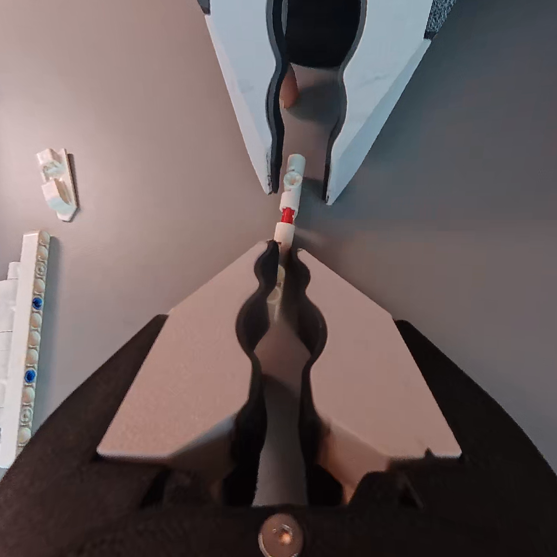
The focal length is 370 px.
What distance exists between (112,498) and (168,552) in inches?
0.60

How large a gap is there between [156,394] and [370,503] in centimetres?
4.4

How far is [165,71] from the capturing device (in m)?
0.197

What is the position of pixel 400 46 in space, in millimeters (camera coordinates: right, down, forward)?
(37, -70, 113)

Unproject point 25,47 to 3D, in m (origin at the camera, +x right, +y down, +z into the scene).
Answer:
(-0.147, -0.133, 0.220)

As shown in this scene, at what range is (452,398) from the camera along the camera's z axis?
7.4cm

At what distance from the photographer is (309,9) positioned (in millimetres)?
169

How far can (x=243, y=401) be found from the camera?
7.3 cm

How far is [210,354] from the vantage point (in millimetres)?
84

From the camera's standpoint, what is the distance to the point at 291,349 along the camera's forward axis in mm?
149

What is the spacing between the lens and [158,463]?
0.207 feet

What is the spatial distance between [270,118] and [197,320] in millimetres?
79

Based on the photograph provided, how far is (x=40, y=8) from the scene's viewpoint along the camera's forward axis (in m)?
0.227

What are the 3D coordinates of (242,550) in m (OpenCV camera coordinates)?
(-0.005, 0.036, 0.048)

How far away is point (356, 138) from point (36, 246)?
15.0 cm

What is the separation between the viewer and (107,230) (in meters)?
0.179
